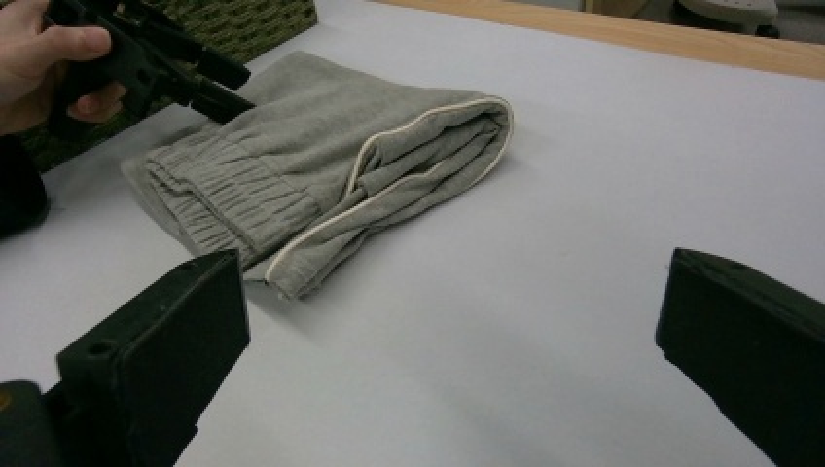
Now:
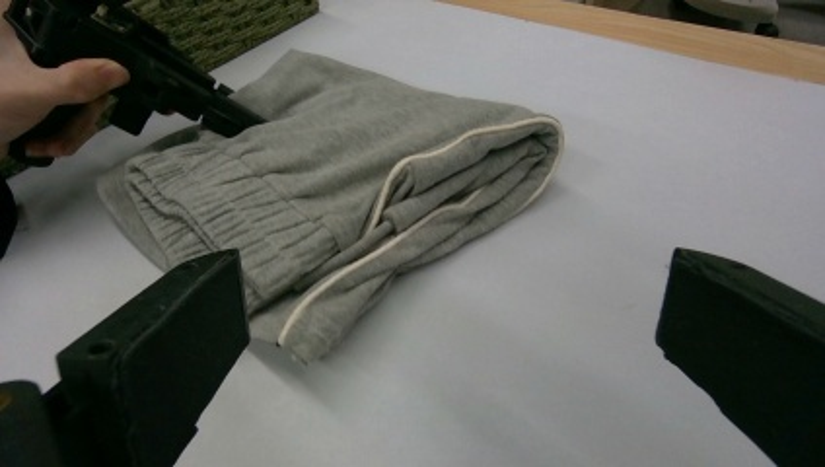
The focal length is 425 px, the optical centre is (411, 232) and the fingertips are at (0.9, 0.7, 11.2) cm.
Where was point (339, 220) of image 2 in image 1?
[321, 189]
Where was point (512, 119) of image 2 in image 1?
[466, 101]
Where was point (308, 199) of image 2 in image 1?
[297, 174]
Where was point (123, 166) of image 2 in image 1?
[142, 158]
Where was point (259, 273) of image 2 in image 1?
[255, 231]
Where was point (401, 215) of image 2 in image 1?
[371, 182]
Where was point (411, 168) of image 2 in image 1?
[379, 142]
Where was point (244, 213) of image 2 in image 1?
[242, 186]
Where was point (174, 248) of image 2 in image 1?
[184, 213]
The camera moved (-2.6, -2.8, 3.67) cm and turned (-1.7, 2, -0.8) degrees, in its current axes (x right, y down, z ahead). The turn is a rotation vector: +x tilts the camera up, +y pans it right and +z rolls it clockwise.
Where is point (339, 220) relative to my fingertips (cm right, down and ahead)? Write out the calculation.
In image 1: (321, 189)
Lens distortion: small
With the camera's turn undone = (321, 189) rotated by (1.7, -2, 0.8) degrees = (306, 174)
Parallax in y = 174 - 220 = -46 px
Pixels from centre = 174 - 232 = -58 px
Depth = (focal length · move down - pixels from centre · move ahead) / parallax = (425 · (-2.8) - (-58) · 3.67) / (-46) = (-1190 - (-212.86)) / (-46) = -977.14 / (-46) = 21.2 cm
Right of the camera = (x - centre x) · depth / focal length = (339 - 411) · 21.2 / 425 = -3.6 cm
Down from the camera = (y - centre y) · depth / focal length = (220 - 232) · 21.2 / 425 = -0.6 cm
From the fingertips = (right, down, depth) - fingertips = (-3.6, -0.6, 21.2) - (0.9, 0.7, 11.2) = (-4.5, -1.3, 10.0) cm
Between the fingers? no
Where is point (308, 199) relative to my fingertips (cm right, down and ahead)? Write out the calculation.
In image 1: (297, 174)
Lens distortion: small
With the camera's turn undone = (297, 174) rotated by (1.7, -2, 0.8) degrees = (281, 159)
Parallax in y = 159 - 199 = -40 px
Pixels from centre = 159 - 232 = -73 px
Depth = (focal length · move down - pixels from centre · move ahead) / parallax = (425 · (-2.8) - (-73) · 3.67) / (-40) = (-1190 - (-267.91)) / (-40) = -922.09 / (-40) = 23.1 cm
Right of the camera = (x - centre x) · depth / focal length = (308 - 411) · 23.1 / 425 = -5.6 cm
Down from the camera = (y - centre y) · depth / focal length = (199 - 232) · 23.1 / 425 = -1.8 cm
From the fingertips = (right, down, depth) - fingertips = (-5.6, -1.8, 23.1) - (0.9, 0.7, 11.2) = (-6.5, -2.5, 11.9) cm
Between the fingers? no
